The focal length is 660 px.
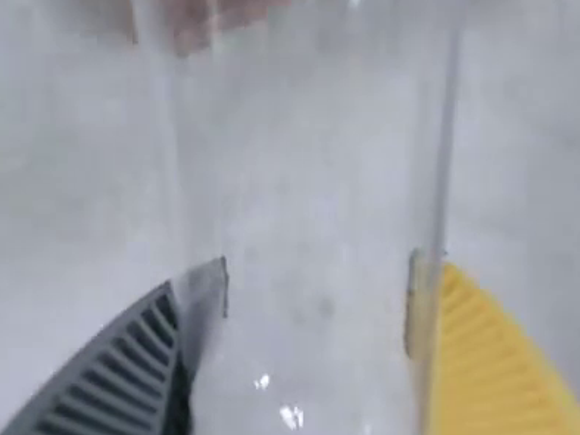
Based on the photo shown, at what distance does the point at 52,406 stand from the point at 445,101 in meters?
0.165

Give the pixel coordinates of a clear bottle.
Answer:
(306,112)

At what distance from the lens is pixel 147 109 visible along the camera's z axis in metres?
0.233

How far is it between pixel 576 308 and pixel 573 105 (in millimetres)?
78

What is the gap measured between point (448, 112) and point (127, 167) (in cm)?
11.6

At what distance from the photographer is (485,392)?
121mm

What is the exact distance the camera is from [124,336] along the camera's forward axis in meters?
0.133

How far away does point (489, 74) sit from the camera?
0.231 metres

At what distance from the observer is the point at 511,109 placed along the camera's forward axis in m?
0.235

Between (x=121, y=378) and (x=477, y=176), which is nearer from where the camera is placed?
(x=121, y=378)

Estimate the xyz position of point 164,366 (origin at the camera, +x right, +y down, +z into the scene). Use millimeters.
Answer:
(-24, 28, 130)

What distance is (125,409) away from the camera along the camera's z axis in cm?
12.0

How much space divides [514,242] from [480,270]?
1.6 centimetres

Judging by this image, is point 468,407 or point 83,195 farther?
point 83,195

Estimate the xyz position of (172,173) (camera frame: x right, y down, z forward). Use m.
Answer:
(-0.042, -0.016, 0.240)

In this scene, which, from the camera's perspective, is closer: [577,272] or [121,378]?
[121,378]

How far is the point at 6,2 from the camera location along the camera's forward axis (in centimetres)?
22.2

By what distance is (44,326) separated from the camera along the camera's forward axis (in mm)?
256
